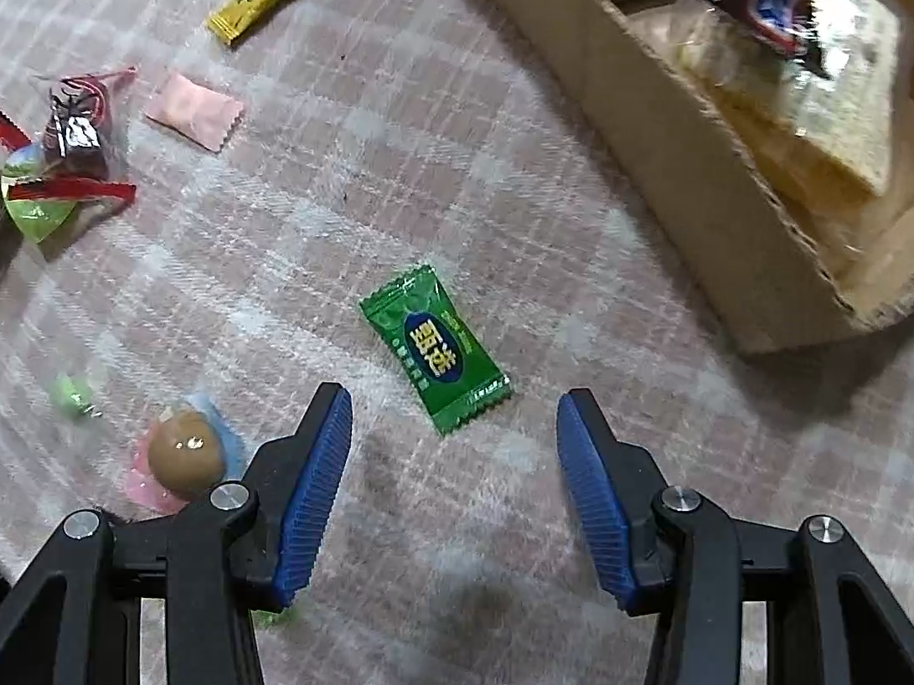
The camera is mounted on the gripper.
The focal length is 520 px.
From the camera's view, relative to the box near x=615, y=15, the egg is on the left.
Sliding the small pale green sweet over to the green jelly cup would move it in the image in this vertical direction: up.
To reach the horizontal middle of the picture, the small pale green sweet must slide right.
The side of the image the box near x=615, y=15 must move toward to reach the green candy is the left.
